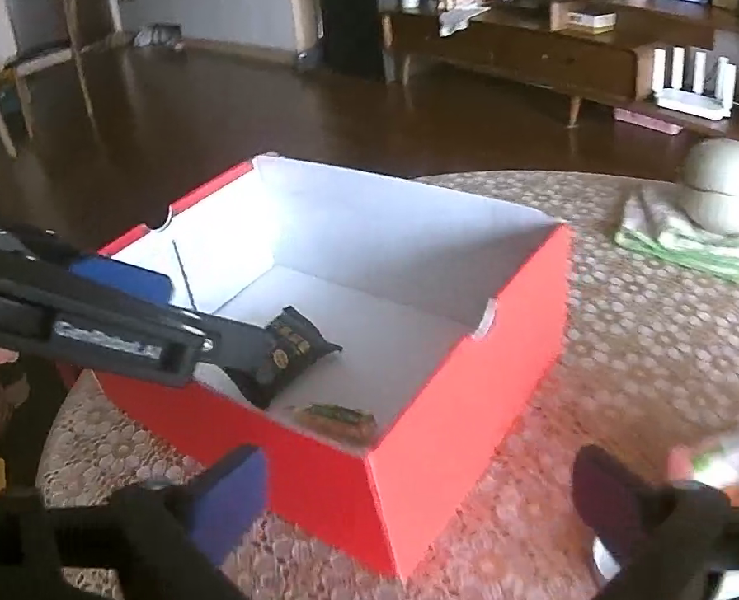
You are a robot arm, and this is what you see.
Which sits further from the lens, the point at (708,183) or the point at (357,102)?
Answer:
The point at (357,102)
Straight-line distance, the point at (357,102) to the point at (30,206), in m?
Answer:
1.43 m
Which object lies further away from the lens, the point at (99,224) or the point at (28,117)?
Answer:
The point at (28,117)
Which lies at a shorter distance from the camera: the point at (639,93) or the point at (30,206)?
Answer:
The point at (639,93)
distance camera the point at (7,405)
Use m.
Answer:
0.96 m
